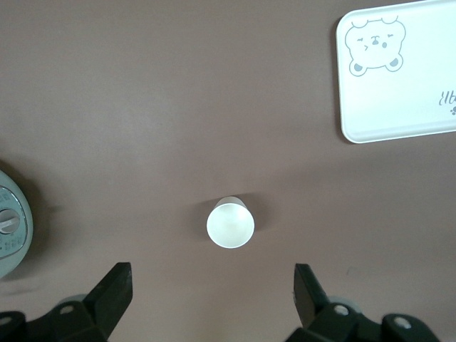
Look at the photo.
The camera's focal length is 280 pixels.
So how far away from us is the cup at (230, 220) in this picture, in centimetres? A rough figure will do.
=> Approximately 45cm
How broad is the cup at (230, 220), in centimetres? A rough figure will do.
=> Approximately 8cm
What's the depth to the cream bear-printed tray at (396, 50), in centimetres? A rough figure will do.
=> Approximately 47cm
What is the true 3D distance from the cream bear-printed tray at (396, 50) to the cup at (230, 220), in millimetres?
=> Approximately 408mm
